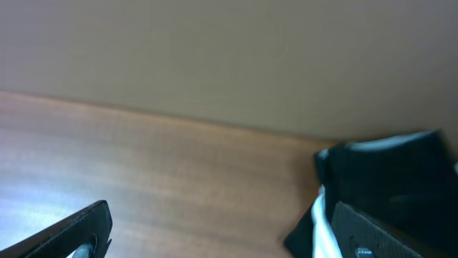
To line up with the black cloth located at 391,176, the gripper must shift right.
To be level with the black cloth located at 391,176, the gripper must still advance 9.1 in.
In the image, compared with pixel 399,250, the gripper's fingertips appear higher.
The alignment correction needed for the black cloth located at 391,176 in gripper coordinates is 10.3 in to the right and 6.0 in down.
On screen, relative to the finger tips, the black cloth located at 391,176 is higher.
